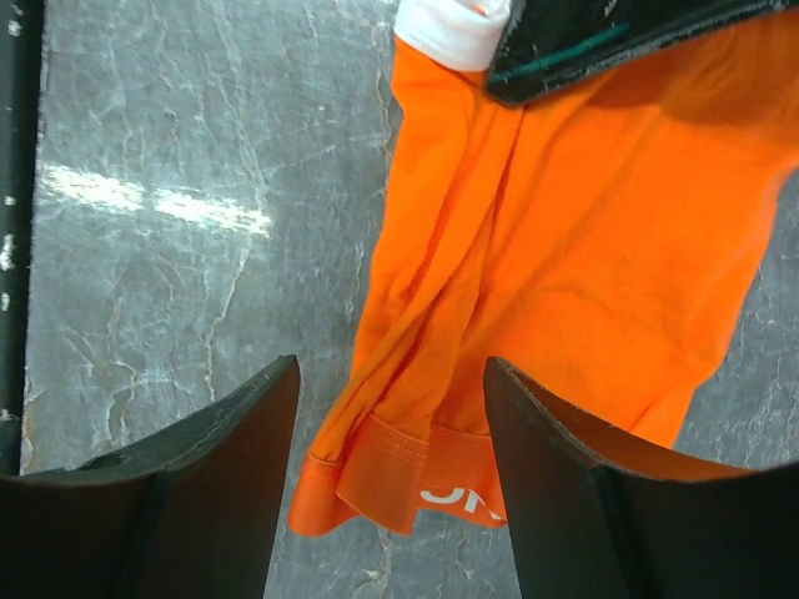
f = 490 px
Input: What's the remaining forward stroke to the fabric at column 576, row 236?
Output: 1.9 inches.
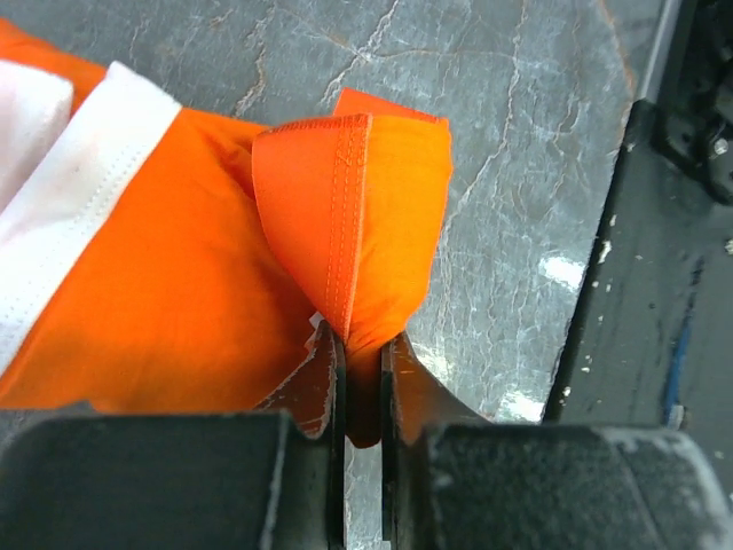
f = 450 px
Input: What's the remaining forward stroke to the fabric at column 241, row 229?
Output: 0.5 inches.
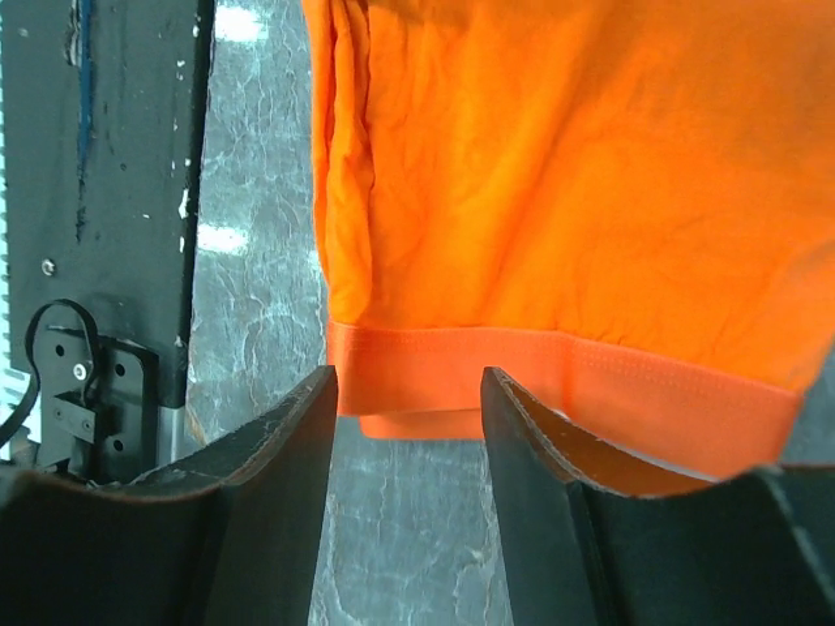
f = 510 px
Input: What's the remaining forward stroke to the orange cloth at column 576, row 194?
Output: 2.0 inches.
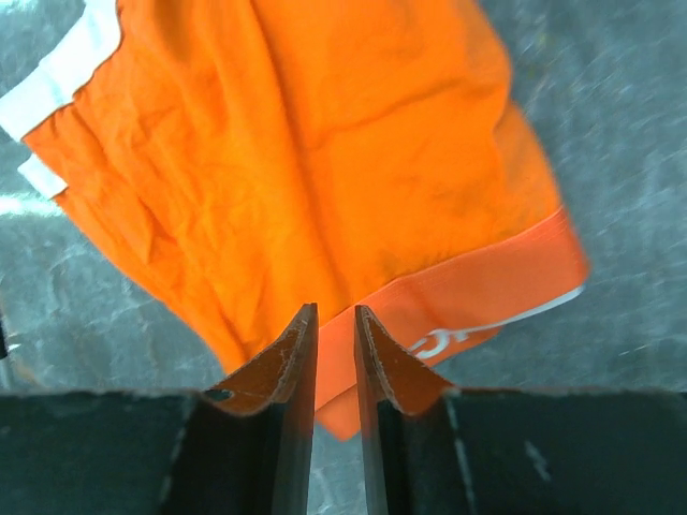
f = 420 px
Input: What's the remaining forward stroke to the fabric at column 265, row 158?
Output: 2.3 inches.
